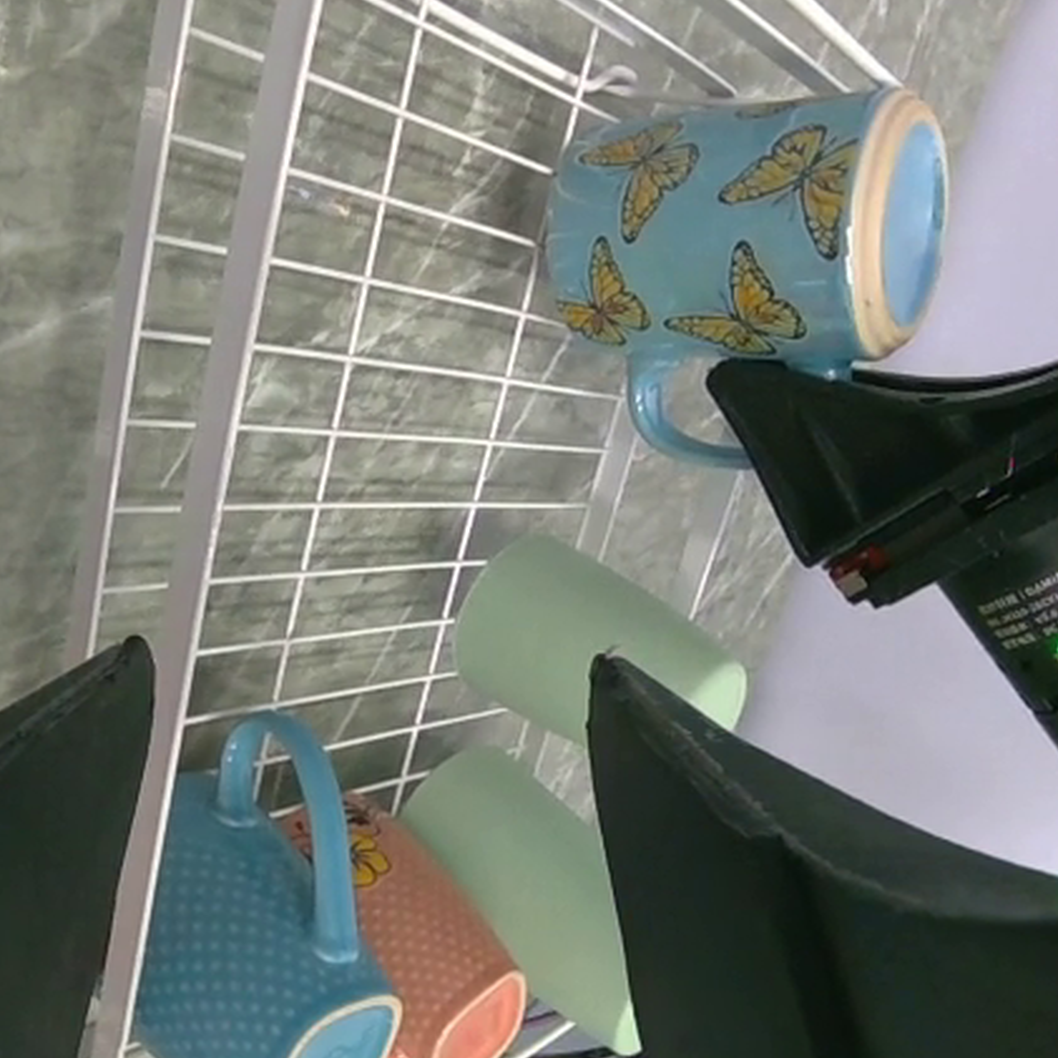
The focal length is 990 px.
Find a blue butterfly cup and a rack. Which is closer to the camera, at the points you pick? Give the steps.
Blue butterfly cup: at (760, 232), depth ≈ 31.2 cm
Rack: at (292, 523), depth ≈ 40.2 cm
Depths: 31.2 < 40.2
Closer to the camera: blue butterfly cup
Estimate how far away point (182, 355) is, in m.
0.337
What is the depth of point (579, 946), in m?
0.394
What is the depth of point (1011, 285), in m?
0.756
